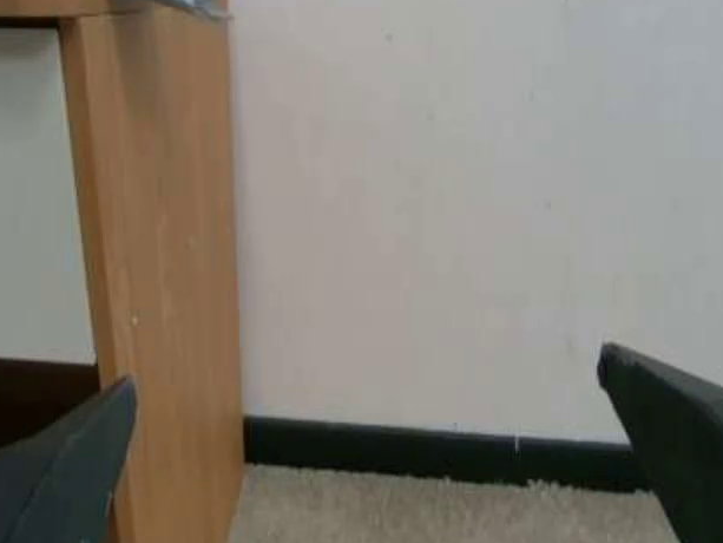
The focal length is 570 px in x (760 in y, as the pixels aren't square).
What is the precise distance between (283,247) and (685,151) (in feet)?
1.485

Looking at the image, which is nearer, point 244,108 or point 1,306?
point 1,306

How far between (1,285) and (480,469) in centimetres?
60.7

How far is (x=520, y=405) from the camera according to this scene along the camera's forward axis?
741 millimetres

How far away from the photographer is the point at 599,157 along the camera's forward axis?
654 millimetres

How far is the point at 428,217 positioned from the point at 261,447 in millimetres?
320

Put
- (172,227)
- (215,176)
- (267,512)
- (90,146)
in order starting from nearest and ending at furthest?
1. (90,146)
2. (172,227)
3. (215,176)
4. (267,512)

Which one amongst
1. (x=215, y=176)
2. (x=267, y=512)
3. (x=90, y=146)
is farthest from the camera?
(x=267, y=512)

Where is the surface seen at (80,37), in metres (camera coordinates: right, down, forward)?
(-0.150, -0.094, 0.304)

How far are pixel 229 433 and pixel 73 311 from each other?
34.0 cm

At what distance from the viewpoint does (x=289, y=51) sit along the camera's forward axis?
0.624m

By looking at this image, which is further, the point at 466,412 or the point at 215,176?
the point at 466,412

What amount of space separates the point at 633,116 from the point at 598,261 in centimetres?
12.5

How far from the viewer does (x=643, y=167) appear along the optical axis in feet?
2.152

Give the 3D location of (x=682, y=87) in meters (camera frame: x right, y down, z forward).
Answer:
(0.337, -0.144, 0.634)

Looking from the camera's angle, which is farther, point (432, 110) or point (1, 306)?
point (432, 110)

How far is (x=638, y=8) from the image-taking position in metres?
0.613

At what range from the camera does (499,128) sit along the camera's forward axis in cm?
64.5

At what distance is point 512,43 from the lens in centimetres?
62.2

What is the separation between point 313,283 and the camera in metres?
0.696

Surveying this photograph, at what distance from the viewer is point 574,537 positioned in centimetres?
69.5

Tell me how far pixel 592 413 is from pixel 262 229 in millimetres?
451

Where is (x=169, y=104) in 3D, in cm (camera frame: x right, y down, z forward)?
(-14.9, -9.6, 44.2)
